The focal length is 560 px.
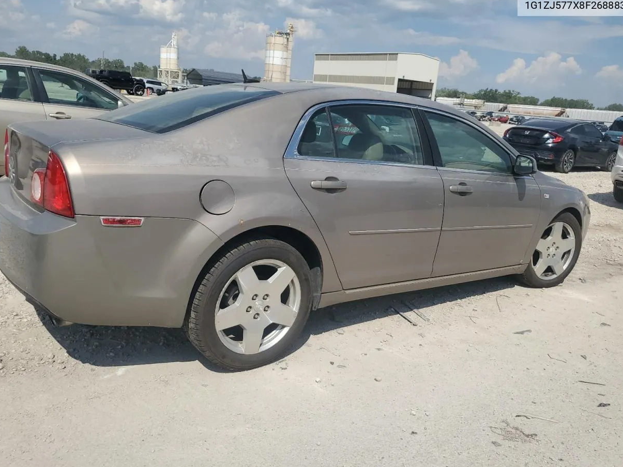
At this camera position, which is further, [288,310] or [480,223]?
[480,223]

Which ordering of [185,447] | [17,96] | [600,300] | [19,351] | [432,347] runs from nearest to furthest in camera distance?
[185,447], [19,351], [432,347], [600,300], [17,96]

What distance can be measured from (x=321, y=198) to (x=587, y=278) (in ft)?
12.5

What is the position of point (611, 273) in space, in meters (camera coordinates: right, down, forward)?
(3.27, 0.44, 6.12)

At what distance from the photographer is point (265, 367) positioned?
3.44m

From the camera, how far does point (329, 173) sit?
344 centimetres

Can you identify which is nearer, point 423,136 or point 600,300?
point 423,136

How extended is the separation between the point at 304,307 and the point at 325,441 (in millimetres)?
910

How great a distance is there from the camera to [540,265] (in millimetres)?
5216

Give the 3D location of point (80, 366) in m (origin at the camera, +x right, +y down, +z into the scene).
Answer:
(-1.34, 0.77, 3.22)

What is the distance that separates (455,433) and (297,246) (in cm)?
138

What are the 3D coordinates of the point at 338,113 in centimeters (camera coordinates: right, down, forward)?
(18, -78, 364)

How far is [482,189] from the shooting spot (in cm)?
432

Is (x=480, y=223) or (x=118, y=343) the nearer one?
(x=118, y=343)

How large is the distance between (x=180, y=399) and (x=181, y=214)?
3.30 ft

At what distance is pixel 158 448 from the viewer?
260 centimetres

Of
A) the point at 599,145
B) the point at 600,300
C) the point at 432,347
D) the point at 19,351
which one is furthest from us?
the point at 599,145

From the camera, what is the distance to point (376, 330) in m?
4.10

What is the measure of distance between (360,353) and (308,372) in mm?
456

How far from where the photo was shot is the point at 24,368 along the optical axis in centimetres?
313

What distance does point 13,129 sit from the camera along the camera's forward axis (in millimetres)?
3270

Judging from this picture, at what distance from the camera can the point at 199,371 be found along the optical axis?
10.8ft

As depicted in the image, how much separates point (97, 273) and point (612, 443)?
111 inches
